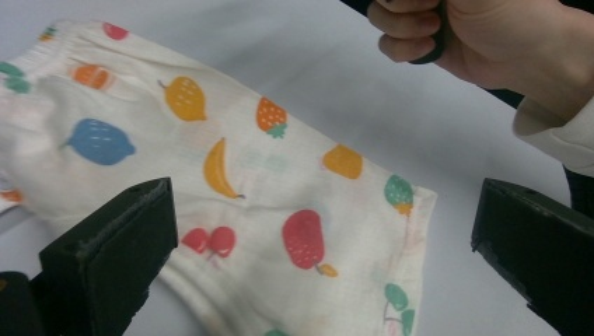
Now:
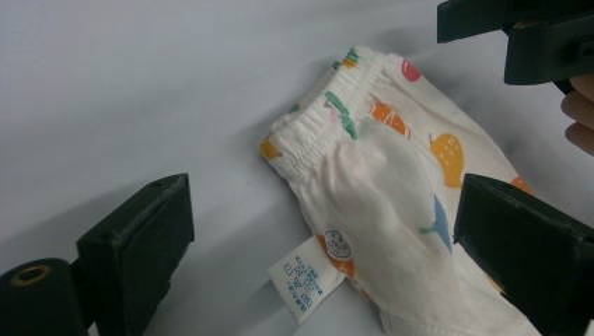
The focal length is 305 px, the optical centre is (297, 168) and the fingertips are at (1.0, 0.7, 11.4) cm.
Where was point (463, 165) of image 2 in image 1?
[204, 100]
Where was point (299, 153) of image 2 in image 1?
out of view
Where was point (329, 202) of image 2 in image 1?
out of view
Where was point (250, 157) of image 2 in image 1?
out of view
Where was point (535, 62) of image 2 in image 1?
out of view
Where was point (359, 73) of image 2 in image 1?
[56, 43]
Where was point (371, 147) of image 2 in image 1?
[40, 97]
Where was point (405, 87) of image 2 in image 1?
[110, 45]
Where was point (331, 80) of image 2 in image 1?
[21, 54]
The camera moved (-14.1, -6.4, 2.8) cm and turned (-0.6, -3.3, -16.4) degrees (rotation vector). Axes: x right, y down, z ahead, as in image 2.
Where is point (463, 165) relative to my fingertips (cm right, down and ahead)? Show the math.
Same point in image 1: (204, 100)
Lens distortion: small
Corrected for the turn = (204, 100) rotated by (0.6, 3.3, 16.4) degrees = (245, 77)
Disparity in x = 245 − 463 = -218 px
Pixels from centre = 245 − 297 = -52 px
Depth = (focal length × move right − pixels from centre × move ahead) ÷ disparity = (305 × (-14.1) − (-52) × 2.8) ÷ (-218) = (-4300.5 − (-145.6)) ÷ (-218) = -4154.9 ÷ (-218) = 19.1 cm
Right of the camera = (x − centre x) × depth ÷ focal length = (463 − 297) × 19.1 ÷ 305 = 10.4 cm
Down from the camera = (y − centre y) × depth ÷ focal length = (165 − 168) × 19.1 ÷ 305 = -0.2 cm
Offset = (right, down, depth) − fingertips = (10.4, -0.2, 19.1) − (1.0, 0.7, 11.4) = (9.4, -0.9, 7.7) cm
Would the fingertips close on that exact spot? no
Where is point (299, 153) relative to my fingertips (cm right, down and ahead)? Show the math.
Same point in image 1: out of view, so can't triangulate
Estimated depth ≈ 12.7 cm
Right of the camera = (x − centre x) × depth ÷ focal length = (299 − 297) × 12.7 ÷ 305 = 0.1 cm
Down from the camera = (y − centre y) × depth ÷ focal length = (153 − 168) × 12.7 ÷ 305 = -0.6 cm
Offset = (right, down, depth) − fingertips = (0.1, -0.6, 12.7) − (1.0, 0.7, 11.4) = (-0.9, -1.3, 1.3) cm
Would the fingertips close on that exact spot? no
